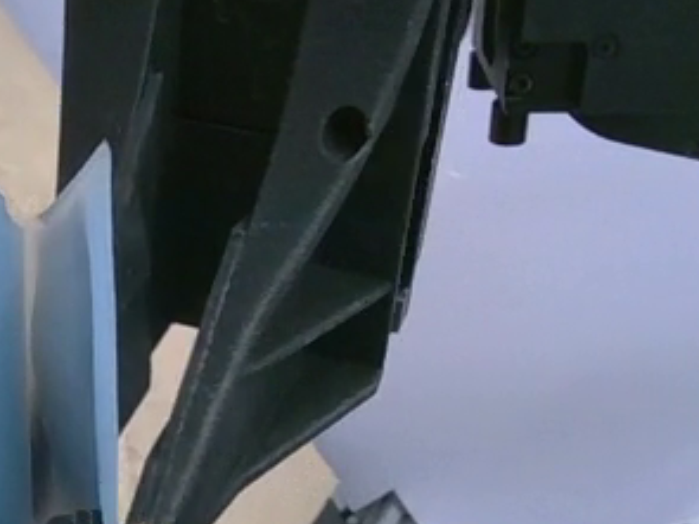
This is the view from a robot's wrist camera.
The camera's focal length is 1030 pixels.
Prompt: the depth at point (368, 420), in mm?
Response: 734

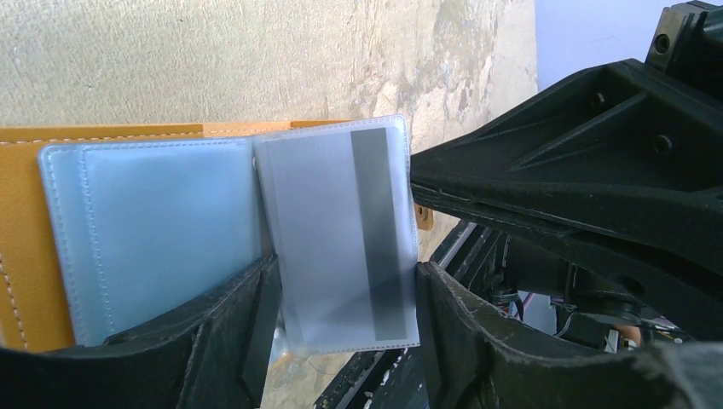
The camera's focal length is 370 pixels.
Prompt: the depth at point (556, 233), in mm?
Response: 117

